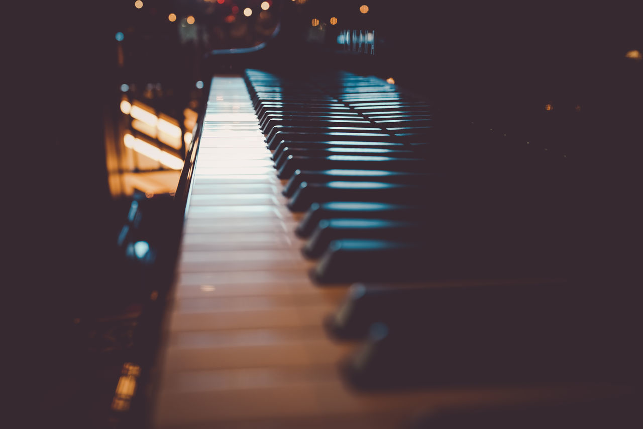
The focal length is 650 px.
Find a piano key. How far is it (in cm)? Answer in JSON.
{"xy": [438, 302], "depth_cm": 22.5}
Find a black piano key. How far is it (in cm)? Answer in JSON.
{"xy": [494, 352], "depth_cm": 21.2}
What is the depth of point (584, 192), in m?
0.302
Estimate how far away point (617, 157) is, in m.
0.286
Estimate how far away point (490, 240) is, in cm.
28.1
